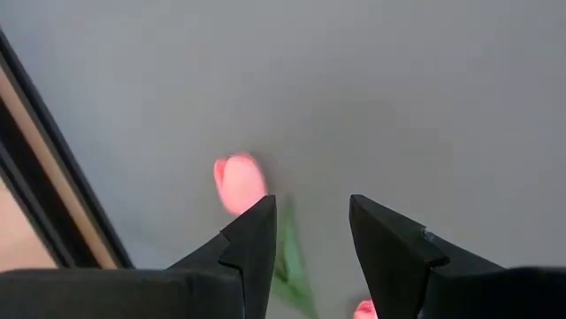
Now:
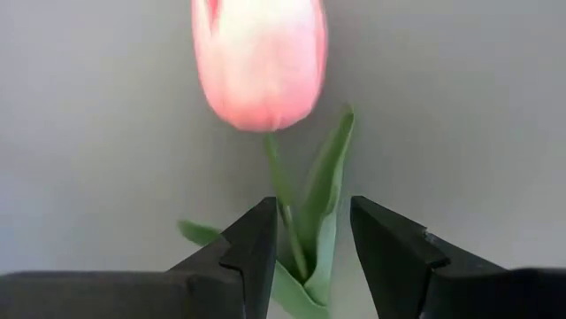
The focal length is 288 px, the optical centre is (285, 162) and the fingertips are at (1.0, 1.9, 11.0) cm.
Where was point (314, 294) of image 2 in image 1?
[296, 290]
